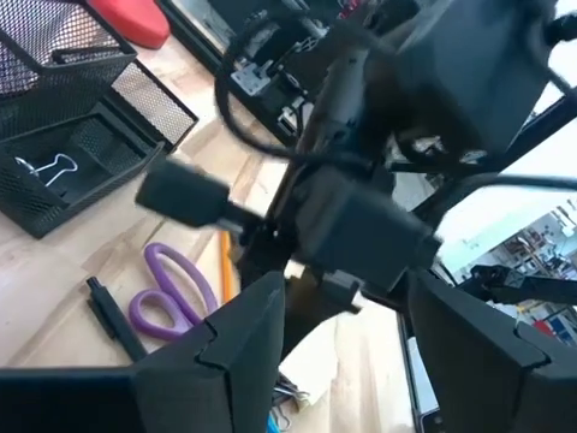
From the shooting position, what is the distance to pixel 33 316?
22.6 centimetres

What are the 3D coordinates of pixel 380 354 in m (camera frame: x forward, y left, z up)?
(0.453, -0.109, -0.163)

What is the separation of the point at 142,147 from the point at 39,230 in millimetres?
141

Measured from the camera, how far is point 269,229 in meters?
0.200

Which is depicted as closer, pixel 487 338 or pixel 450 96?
pixel 487 338

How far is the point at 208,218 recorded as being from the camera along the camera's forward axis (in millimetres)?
193

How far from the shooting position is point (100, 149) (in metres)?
0.343

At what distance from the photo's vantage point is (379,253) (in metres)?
0.155

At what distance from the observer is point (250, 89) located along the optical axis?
0.744 meters

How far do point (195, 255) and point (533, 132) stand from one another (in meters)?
0.653

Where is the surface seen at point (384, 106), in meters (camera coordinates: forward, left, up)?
(0.179, -0.045, 0.051)

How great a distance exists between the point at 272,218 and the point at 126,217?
6.51 inches

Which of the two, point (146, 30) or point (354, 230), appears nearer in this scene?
point (354, 230)

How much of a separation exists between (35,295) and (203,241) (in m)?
0.151

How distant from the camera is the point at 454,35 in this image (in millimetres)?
135

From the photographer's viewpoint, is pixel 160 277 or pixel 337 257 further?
pixel 160 277

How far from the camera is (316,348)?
371 millimetres
